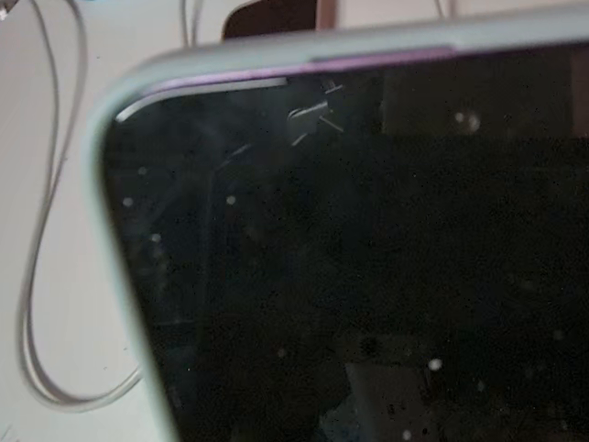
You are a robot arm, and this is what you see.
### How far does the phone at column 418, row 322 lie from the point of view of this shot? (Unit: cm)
I'd say 8.0 cm.

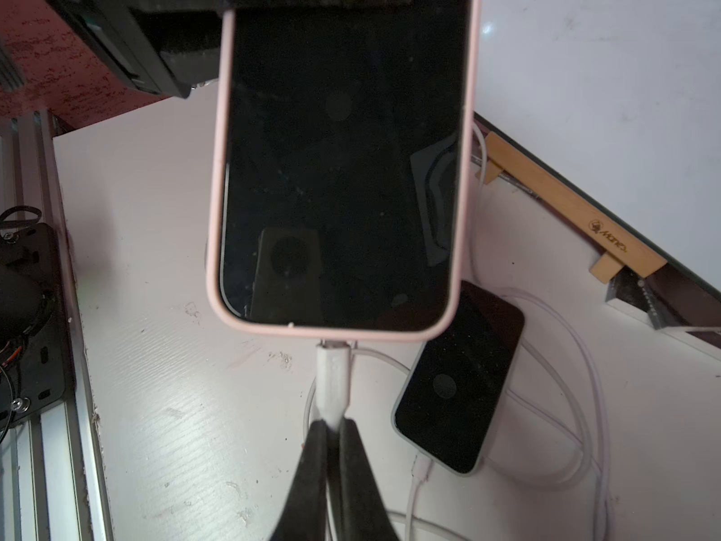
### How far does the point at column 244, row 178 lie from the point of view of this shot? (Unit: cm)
I'd say 7.8 cm.

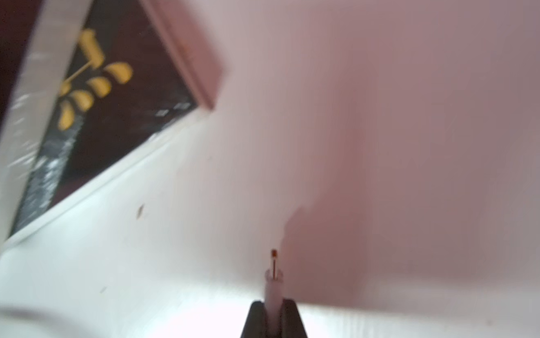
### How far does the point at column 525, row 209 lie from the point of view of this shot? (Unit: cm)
I'd say 9.3 cm.

